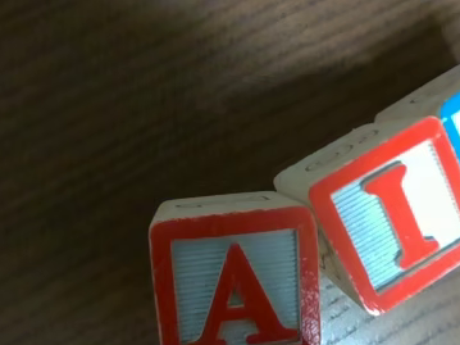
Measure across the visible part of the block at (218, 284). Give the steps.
True size ≈ 3.0 cm
Endpoints: (154, 290), (318, 275)
Apparent size = √((318 - 154)² + (290 - 275)²) = 165 px
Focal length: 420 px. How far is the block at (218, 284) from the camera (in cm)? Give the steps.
Depth = focal length · true size / apparent size = 420 · 3.0 / 165 = 7.6 cm
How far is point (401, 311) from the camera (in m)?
0.120
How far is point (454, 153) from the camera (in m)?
0.082
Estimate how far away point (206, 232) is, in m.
0.073
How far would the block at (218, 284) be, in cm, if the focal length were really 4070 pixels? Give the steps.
Depth = focal length · true size / apparent size = 4070 · 3.0 / 165 = 74.0 cm
